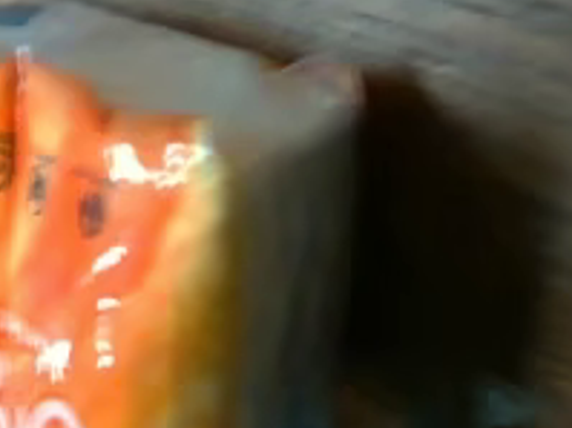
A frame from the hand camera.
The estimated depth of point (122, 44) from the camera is 0.088m.
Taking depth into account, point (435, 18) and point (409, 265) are 0.024m apart.
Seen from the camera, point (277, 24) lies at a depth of 0.094m.
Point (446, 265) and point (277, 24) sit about 0.029m from each other.
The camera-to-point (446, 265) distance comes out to 0.090m.
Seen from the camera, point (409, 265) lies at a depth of 0.093m.
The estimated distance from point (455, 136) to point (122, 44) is 0.032m.
